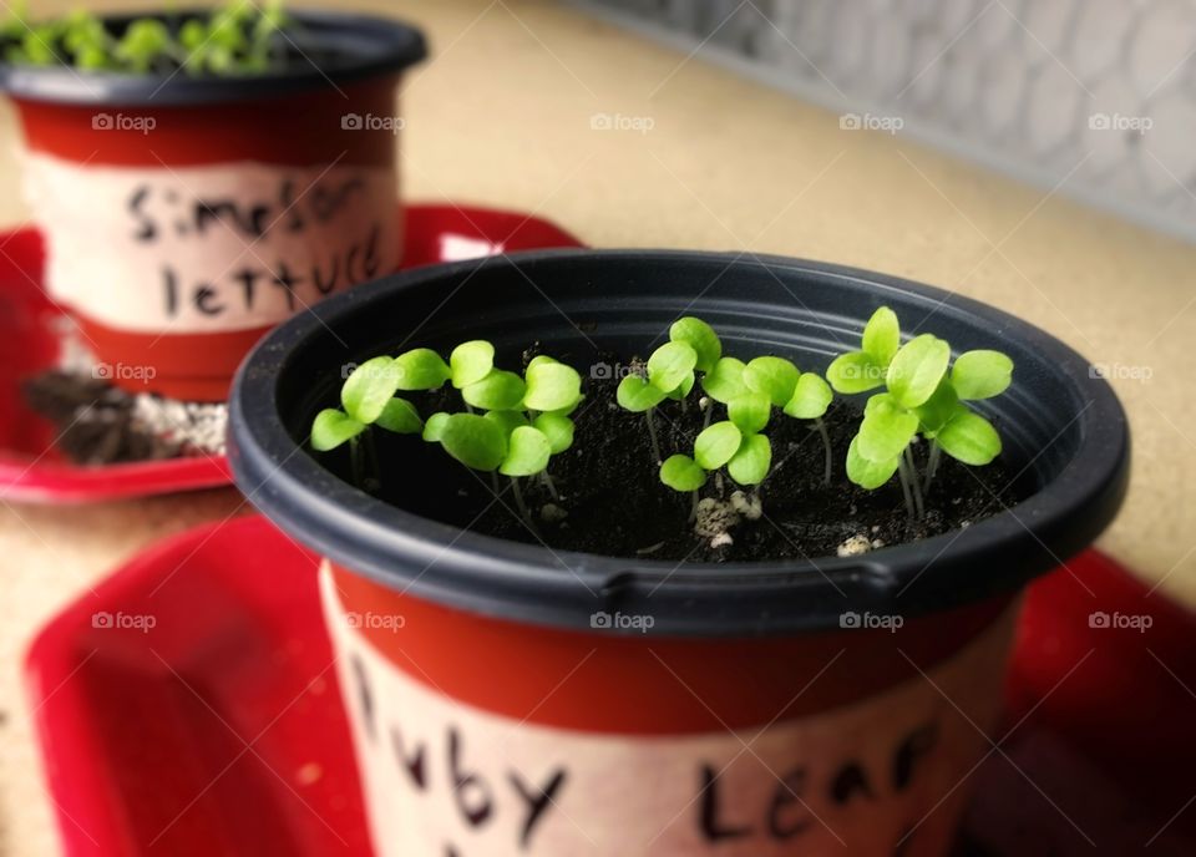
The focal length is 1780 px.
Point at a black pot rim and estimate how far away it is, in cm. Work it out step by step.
Location: (647, 579)
Edges: (242, 486), (1114, 511)
Apparent span = sqrt((1114 - 242)^2 + (511 - 486)^2) = 872 px
Real span ≈ 11.8 cm
Depth = focal length * real span / apparent span = 1780 * 11.8 / 872 = 24.1 cm
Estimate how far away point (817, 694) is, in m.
0.251
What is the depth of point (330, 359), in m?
0.298
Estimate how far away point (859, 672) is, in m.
0.251
